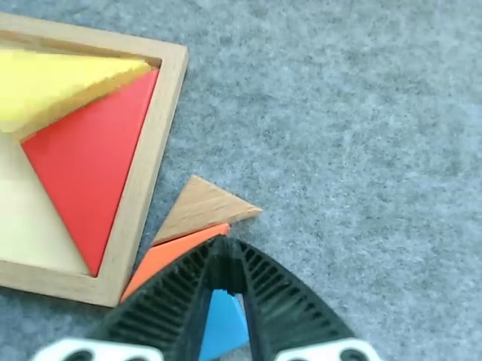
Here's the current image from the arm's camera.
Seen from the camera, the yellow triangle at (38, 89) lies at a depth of 15.3 cm.
